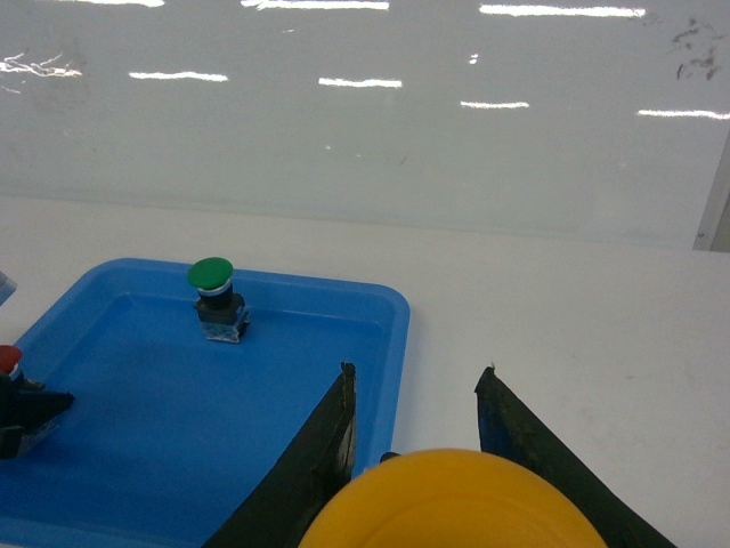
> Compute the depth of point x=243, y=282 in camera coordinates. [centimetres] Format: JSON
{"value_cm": 44.2}
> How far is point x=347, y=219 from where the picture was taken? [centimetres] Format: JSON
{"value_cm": 59.9}
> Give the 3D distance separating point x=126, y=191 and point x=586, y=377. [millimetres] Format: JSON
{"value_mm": 612}
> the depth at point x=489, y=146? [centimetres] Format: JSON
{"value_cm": 53.6}
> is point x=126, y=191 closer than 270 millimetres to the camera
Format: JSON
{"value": false}
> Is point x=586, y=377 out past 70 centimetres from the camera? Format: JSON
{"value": false}
